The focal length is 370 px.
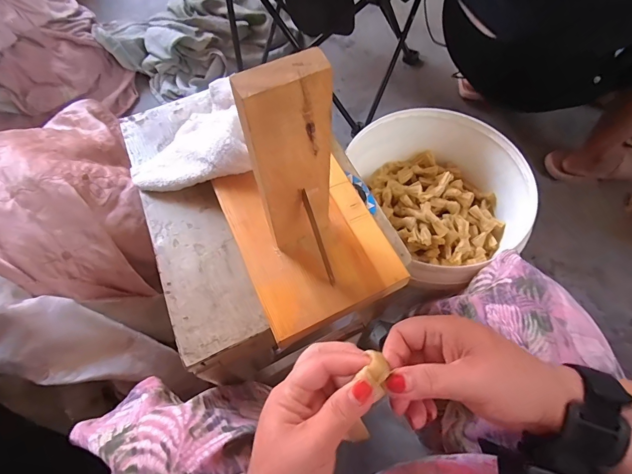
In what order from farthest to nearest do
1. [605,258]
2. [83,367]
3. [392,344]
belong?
[605,258] > [83,367] > [392,344]

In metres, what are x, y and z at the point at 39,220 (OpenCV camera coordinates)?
(-0.357, -0.022, 0.478)

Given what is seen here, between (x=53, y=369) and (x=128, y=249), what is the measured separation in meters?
0.173

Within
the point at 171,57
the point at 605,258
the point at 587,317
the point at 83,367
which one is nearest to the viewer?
the point at 587,317

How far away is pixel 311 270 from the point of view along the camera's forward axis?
1.185ft

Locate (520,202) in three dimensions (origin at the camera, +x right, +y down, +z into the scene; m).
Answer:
(0.318, -0.053, 0.576)

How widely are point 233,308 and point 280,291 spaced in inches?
2.25

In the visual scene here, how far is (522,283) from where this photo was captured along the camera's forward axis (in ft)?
1.231

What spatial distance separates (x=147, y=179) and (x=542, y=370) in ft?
1.389

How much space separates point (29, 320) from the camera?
1.420 ft

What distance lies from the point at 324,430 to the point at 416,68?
1.174 m

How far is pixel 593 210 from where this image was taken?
904 mm

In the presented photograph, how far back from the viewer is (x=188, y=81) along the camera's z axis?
1096 mm

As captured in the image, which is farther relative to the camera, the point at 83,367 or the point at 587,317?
the point at 83,367

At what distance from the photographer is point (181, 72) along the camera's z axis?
111.2cm

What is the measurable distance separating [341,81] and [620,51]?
683 mm

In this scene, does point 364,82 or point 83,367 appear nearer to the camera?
point 83,367

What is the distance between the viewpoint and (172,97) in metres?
1.101

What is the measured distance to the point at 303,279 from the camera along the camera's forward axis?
35.6cm

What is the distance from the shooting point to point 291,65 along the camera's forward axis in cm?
21.4

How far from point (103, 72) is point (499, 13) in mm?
1018

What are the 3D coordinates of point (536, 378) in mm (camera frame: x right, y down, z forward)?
(145, 93, 243)

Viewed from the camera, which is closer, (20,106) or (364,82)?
(20,106)
